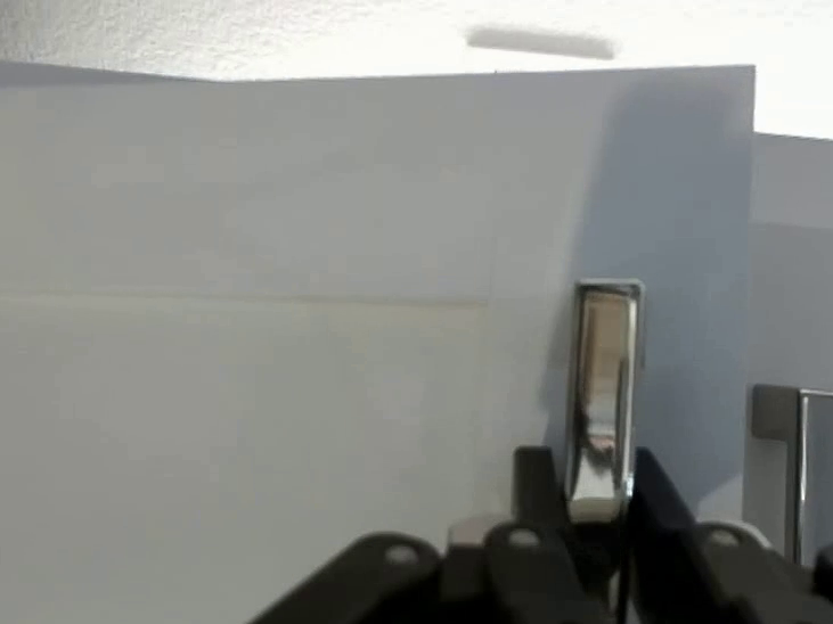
- Locate a white cabinet door and estimate the distance from the camera (centimeters). It may not be in the frame, in which case answer "not visible".
- (203, 456), 25.6 centimetres
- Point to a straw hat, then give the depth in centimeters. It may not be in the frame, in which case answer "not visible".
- not visible
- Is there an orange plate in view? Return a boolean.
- false
